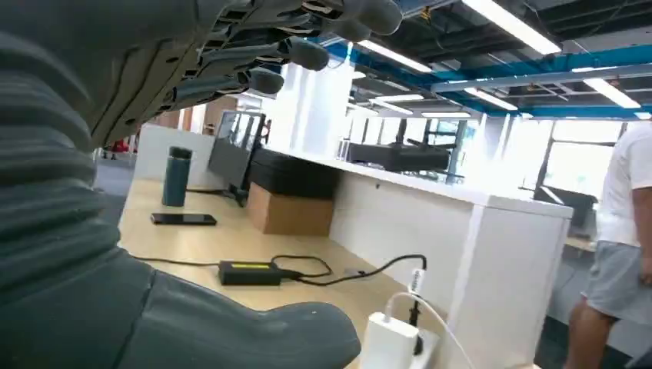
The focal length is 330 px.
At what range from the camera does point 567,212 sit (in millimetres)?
473

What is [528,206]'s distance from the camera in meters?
0.430
